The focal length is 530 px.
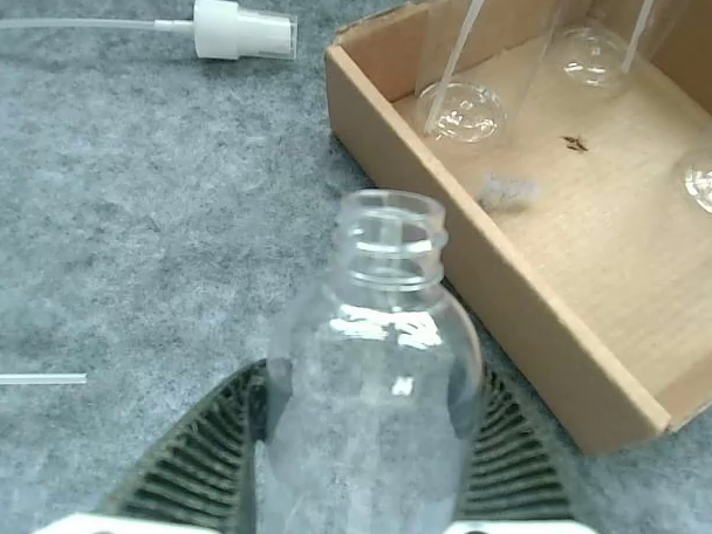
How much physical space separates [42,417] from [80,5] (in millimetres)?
186

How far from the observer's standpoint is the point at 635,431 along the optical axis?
0.131m

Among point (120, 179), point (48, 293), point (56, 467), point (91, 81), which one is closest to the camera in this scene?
point (56, 467)

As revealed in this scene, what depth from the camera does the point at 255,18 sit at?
217 millimetres

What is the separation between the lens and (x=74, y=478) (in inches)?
6.10

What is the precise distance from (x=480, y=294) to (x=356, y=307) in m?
0.087

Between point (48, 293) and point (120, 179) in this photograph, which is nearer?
point (48, 293)

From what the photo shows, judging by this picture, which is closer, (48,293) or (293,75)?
(48,293)

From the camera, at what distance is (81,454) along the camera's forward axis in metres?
0.158

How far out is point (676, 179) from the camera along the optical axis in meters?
0.210

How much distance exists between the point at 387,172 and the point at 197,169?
0.075 metres

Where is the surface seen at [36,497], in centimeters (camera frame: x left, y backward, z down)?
(9.1, -15.2, 6.6)

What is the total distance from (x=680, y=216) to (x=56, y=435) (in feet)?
0.753

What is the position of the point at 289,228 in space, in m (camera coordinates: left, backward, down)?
(0.024, -0.195, -0.014)

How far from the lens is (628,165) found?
0.695ft

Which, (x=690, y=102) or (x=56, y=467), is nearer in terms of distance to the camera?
(x=56, y=467)

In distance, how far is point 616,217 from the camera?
0.658ft

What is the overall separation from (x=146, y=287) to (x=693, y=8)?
0.238m

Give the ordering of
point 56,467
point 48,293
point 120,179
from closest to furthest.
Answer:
point 56,467, point 48,293, point 120,179

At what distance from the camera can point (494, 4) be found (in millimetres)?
212

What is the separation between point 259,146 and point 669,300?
6.39 inches

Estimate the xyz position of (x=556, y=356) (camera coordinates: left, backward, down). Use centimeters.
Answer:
(-5.5, -14.5, 2.5)

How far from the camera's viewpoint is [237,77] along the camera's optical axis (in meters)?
0.227
